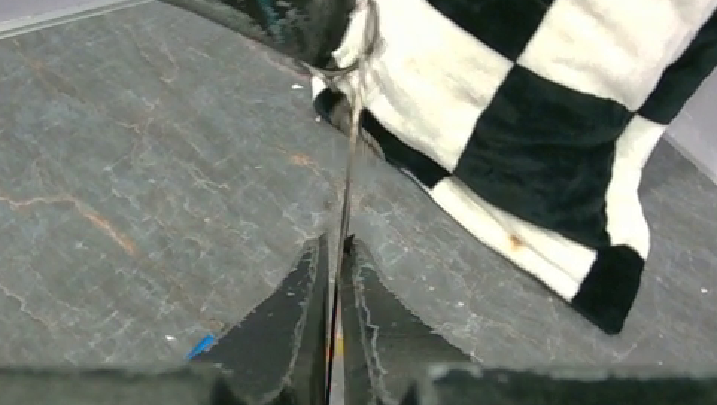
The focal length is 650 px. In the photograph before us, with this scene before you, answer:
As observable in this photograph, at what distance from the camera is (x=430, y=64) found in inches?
20.90

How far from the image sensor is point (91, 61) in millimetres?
615

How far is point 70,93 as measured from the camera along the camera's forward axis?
586 mm

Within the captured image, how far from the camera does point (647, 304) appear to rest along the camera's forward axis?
55.5 cm

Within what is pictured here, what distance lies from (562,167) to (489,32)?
0.129 m

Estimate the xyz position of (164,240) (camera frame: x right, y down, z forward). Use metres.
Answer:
(-0.155, 0.030, 0.511)

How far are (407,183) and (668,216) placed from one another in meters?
0.255

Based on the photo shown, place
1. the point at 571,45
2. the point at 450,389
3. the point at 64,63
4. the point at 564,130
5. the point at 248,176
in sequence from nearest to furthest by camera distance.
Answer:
the point at 450,389 < the point at 571,45 < the point at 564,130 < the point at 248,176 < the point at 64,63

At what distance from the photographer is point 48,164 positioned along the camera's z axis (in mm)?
535

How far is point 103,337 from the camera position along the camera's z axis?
1.494 feet

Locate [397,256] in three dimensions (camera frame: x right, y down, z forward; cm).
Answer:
(3.2, 4.5, 54.1)

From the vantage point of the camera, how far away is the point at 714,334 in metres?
0.549

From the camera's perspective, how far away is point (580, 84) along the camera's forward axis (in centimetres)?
50.0

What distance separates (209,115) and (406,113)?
18.5 cm

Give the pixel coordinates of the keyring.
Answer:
[370,32]

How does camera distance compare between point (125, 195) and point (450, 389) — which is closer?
point (450, 389)

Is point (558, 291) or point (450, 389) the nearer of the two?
point (450, 389)

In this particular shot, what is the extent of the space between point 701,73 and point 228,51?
440 mm
